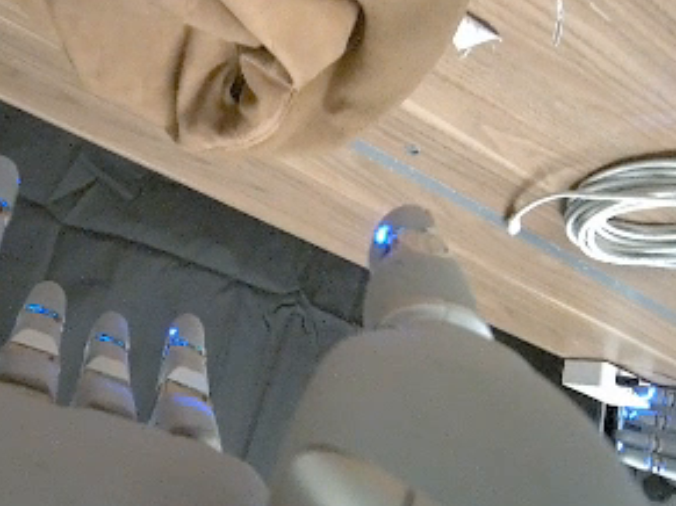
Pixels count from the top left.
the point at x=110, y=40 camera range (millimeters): 342
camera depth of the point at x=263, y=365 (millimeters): 833
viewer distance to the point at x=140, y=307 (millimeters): 723
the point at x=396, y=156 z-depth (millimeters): 493
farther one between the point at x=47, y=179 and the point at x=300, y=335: point at x=300, y=335
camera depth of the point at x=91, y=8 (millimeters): 318
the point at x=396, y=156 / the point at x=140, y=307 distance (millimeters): 439
